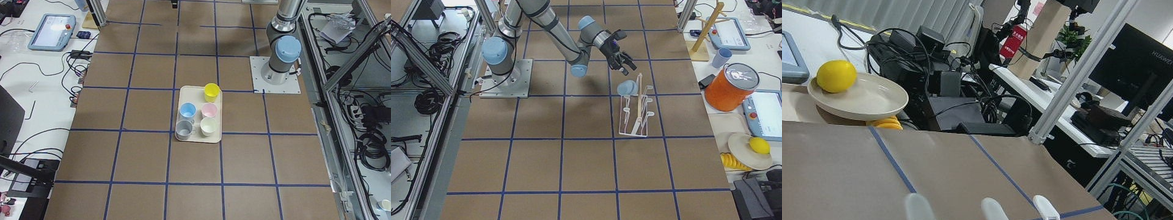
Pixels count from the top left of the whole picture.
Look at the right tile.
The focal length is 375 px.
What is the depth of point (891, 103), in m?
0.782
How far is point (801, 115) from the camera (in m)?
0.678
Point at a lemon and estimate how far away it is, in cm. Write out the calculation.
Pixel: (837, 75)
Edge pixels: (816, 76), (856, 76)
Apparent span = 856 - 816 = 40 px
Actual span: about 7.8 cm
Depth = focal length * actual span / apparent span = 375 * 7.8 / 40 = 73.1 cm
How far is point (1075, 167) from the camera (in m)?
1.530
